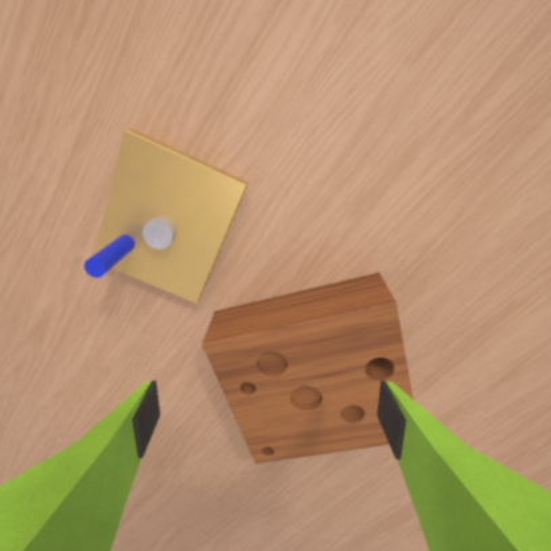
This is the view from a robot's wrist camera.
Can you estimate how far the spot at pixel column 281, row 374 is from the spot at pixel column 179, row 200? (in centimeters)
10.7
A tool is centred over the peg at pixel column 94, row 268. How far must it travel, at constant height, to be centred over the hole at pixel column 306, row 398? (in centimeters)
12.9
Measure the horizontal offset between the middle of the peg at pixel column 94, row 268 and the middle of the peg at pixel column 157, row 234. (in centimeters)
2.3
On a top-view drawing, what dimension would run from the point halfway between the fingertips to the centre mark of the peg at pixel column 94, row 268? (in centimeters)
9.1
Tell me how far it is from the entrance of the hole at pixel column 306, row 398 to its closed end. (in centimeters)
0.5
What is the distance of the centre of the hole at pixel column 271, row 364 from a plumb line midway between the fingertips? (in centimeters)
1.8
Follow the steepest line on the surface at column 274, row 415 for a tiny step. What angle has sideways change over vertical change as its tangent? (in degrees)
90
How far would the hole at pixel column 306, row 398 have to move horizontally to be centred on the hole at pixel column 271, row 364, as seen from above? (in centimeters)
3.0
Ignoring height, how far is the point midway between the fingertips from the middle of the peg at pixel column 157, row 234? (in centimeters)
7.7
